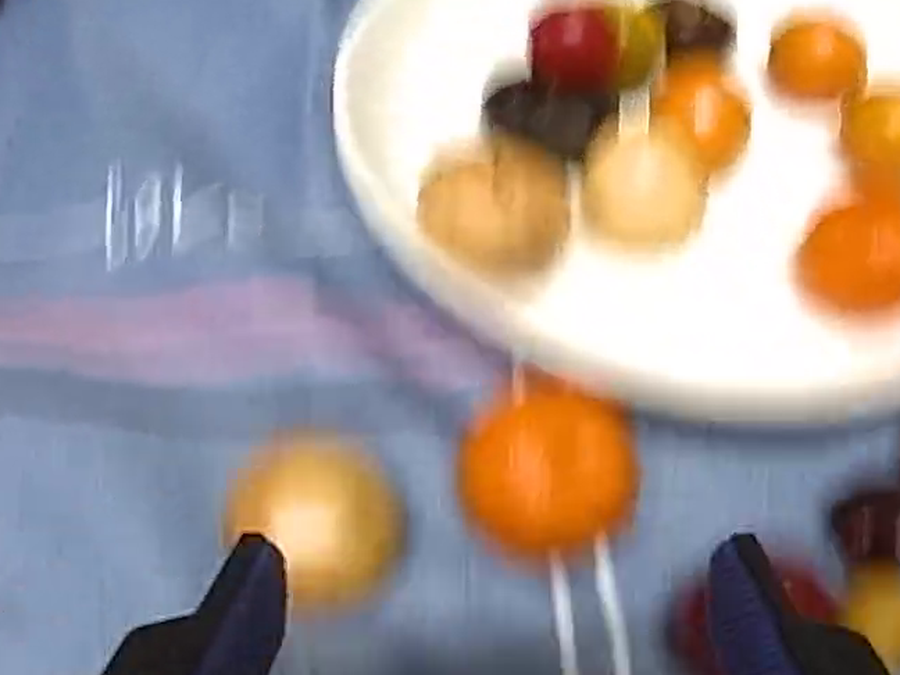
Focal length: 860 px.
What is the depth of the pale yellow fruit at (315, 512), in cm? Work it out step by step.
True span ~ 4.5 cm
Edges: (259, 449), (380, 583)
Span in the image = sqrt((380 - 259)**2 + (583 - 449)**2) = 181 px
Depth = focal length * true span / span in the image = 860 * 4.5 / 181 = 21.4 cm
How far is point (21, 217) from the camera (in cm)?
27.9
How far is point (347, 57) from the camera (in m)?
0.281
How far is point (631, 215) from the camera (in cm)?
25.0
